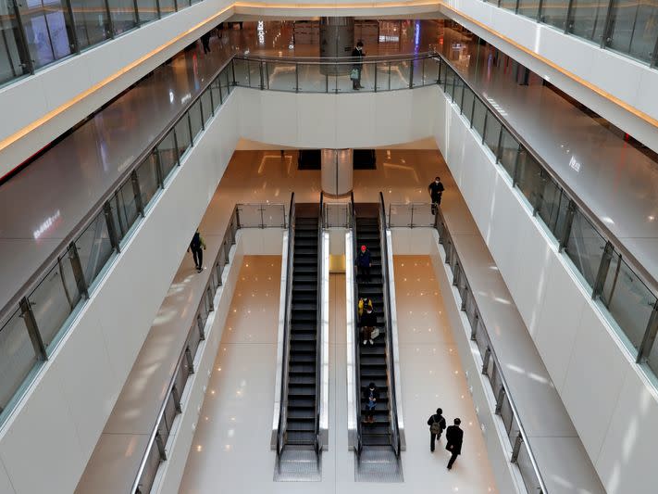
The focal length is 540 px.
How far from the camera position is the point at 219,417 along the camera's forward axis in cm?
1191

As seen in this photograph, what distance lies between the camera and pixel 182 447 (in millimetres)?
9373

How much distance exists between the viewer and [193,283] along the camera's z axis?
1279 centimetres

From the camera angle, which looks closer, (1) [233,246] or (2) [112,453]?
(2) [112,453]

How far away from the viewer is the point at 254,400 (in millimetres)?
12365

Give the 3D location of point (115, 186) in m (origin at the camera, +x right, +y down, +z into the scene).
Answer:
(-2.65, -0.75, 6.75)

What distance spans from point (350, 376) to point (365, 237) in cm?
481

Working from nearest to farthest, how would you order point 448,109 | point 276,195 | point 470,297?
1. point 470,297
2. point 448,109
3. point 276,195

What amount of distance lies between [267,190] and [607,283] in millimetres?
13026

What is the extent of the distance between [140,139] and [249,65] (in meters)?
4.88

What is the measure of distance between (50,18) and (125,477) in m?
6.31

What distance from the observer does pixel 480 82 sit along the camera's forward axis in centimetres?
1466

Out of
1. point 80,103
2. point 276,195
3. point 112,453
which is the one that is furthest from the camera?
point 276,195

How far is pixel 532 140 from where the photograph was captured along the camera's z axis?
1031cm

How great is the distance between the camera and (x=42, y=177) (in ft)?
28.9

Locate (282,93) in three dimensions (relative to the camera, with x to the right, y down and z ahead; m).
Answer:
(-1.23, -4.09, 14.39)

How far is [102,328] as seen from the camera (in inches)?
252

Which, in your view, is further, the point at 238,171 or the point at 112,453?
the point at 238,171

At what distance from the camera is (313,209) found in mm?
16966

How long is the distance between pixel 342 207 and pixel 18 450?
1188cm

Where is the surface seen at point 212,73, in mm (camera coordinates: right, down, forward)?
(-3194, -4745, 14848)

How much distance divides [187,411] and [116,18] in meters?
6.51

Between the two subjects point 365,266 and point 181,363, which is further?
point 365,266
